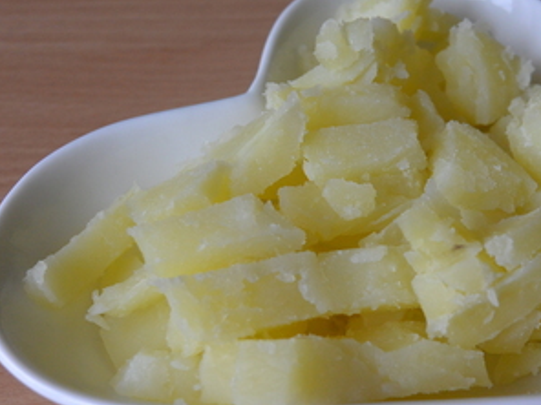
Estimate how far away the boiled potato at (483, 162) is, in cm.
25.0
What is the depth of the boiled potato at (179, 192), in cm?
25.4
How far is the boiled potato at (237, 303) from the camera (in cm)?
22.8
